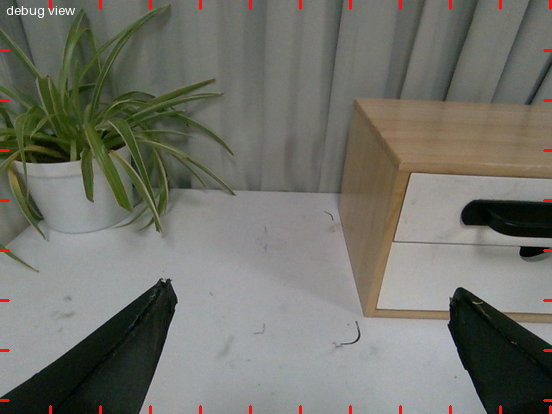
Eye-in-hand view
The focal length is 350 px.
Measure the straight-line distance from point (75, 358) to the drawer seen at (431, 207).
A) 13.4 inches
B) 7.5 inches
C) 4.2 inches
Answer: A) 13.4 inches
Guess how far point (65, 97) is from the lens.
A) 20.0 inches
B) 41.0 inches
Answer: A) 20.0 inches
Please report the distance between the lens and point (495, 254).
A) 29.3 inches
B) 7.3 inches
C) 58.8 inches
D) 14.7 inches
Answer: D) 14.7 inches
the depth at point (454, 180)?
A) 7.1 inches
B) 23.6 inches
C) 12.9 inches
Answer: C) 12.9 inches
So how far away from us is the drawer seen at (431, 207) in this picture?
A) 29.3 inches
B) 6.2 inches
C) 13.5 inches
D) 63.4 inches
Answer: C) 13.5 inches
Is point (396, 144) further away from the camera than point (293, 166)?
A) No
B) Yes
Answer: A) No
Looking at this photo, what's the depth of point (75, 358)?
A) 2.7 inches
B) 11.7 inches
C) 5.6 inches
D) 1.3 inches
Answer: A) 2.7 inches
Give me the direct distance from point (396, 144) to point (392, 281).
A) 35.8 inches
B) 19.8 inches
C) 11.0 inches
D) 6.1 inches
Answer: D) 6.1 inches
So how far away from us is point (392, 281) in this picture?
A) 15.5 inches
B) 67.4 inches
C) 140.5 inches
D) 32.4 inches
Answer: A) 15.5 inches
